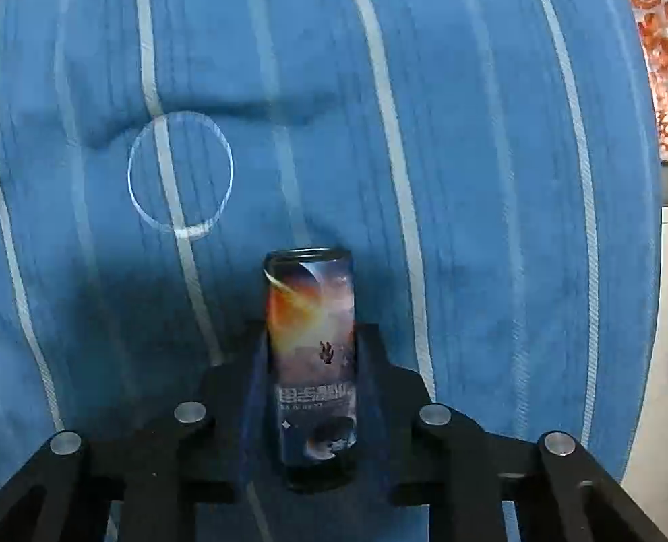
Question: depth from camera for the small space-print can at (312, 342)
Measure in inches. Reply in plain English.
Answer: From the viewpoint of this photo, the small space-print can at (312, 342) is 4.4 in away.

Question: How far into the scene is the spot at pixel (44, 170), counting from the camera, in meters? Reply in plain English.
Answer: The range from the camera to the spot at pixel (44, 170) is 0.107 m.

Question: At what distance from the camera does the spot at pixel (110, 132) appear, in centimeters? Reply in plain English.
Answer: Along the camera's viewing axis, the spot at pixel (110, 132) is 10.7 cm out.

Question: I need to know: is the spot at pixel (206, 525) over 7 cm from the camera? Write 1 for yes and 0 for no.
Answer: 1

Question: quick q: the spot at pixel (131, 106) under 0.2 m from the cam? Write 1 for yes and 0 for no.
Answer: 1

